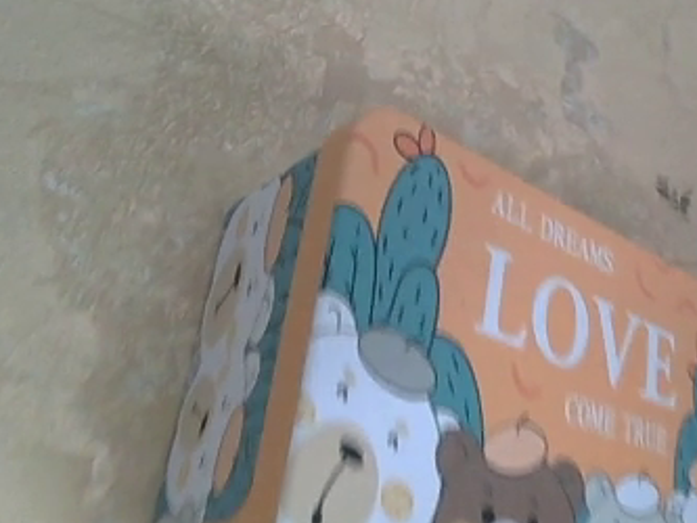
In terms of distance from the camera, does the point at (436, 30) exceed the point at (153, 143)? (yes/no) Answer: yes
quick q: the point at (645, 245) under 20 cm from the cam? (yes/no) Answer: no
Checking: how far is the point at (549, 448) from my camera right now? Answer: approximately 21.0 cm
Tell me the distance between the point at (549, 448) and the point at (645, 245). Answer: approximately 19.8 cm
Along the viewing direction, how far away is the point at (187, 76)? Answer: approximately 26.3 cm
